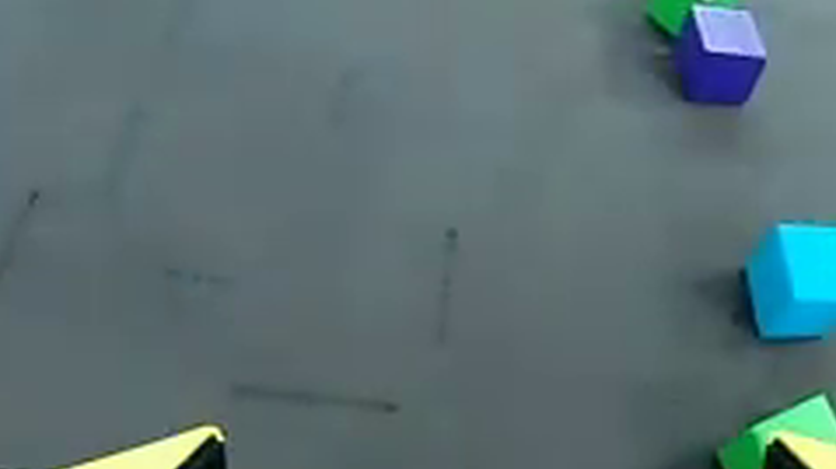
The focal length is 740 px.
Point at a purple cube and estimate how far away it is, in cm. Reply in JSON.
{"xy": [718, 43], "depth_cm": 29.5}
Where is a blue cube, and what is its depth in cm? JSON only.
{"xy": [802, 278], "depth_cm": 23.3}
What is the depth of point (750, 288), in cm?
25.9
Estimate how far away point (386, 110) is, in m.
0.29
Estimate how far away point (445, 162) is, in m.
0.28
